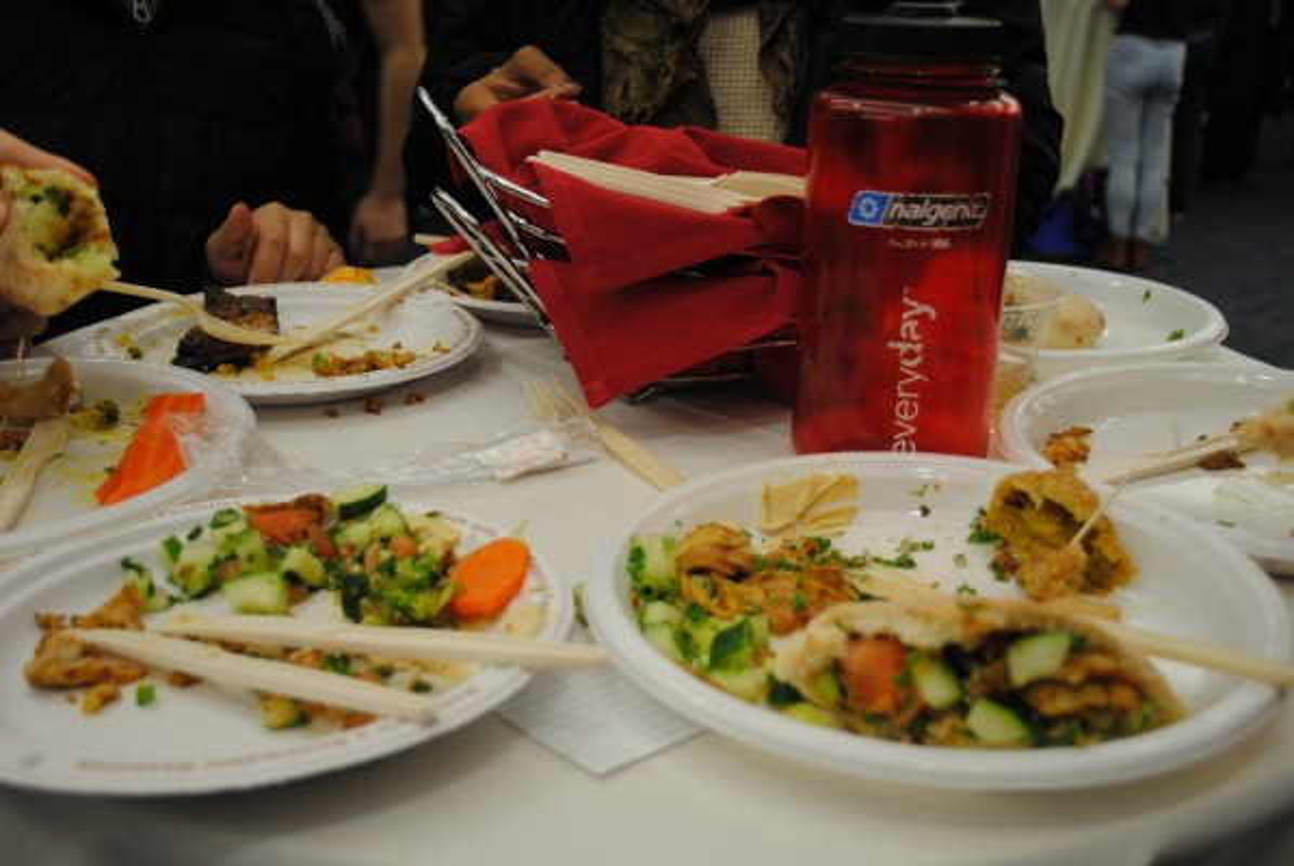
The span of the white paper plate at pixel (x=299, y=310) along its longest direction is 230 mm.
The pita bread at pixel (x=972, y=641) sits 595 mm from the camera.
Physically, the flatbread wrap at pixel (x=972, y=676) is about 130 mm in length.
